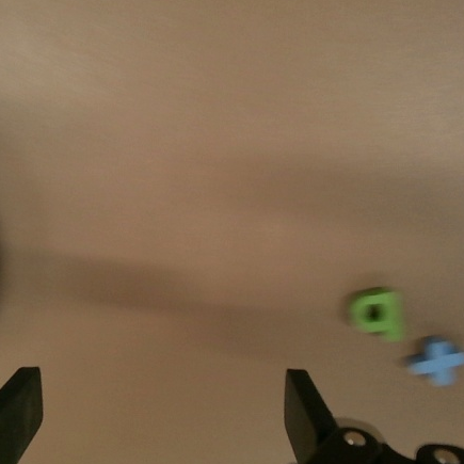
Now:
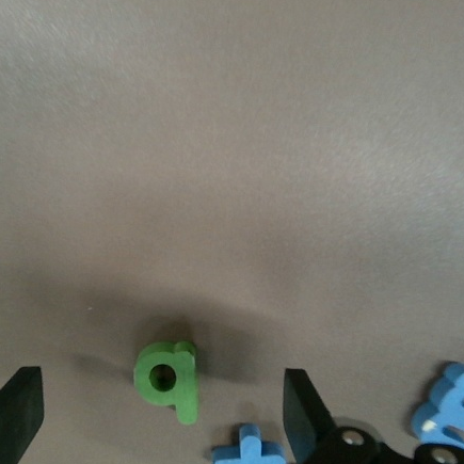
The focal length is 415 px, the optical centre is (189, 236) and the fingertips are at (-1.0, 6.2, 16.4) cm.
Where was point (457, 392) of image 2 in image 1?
out of view
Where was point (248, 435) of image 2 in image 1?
[431, 343]
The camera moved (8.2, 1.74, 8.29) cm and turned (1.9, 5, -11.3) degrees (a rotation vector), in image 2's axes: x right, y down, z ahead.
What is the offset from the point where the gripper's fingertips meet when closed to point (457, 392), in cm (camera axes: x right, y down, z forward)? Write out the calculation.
Same point in image 1: out of view, so can't triangulate
Estimated depth: about 15.9 cm
Right of the camera: about 10.4 cm
Down from the camera: about 6.1 cm
Offset = (right, down, depth) - fingertips = (10.4, 6.1, 15.9) - (-1.0, 6.2, 16.4) = (11.4, -0.1, -0.5) cm
Between the fingers? no
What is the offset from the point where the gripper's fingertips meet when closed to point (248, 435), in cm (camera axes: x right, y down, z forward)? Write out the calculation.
Same point in image 1: (431, 343)
Lens distortion: small
Corrected for the turn = (431, 343) rotated by (-1.9, -5, 11.3) degrees = (362, 393)
Shift in x = 362 - 248 = 114 px
Pixels from centre = 362 - 189 = 173 px
Depth = (focal length * move right - pixels from centre * move ahead) / shift = (415 * 8.2 - 173 * 8.29) / 114 = (3403 - 1434.17) / 114 = 1968.83 / 114 = 17.3 cm
Right of the camera = (x - centre x) * depth / focal length = (248 - 189) * 17.3 / 415 = 2.5 cm
Down from the camera = (y - centre y) * depth / focal length = (435 - 236) * 17.3 / 415 = 8.3 cm
Offset = (right, down, depth) - fingertips = (2.5, 8.3, 17.3) - (-1.0, 6.2, 16.4) = (3.5, 2.1, 0.9) cm
Between the fingers? no
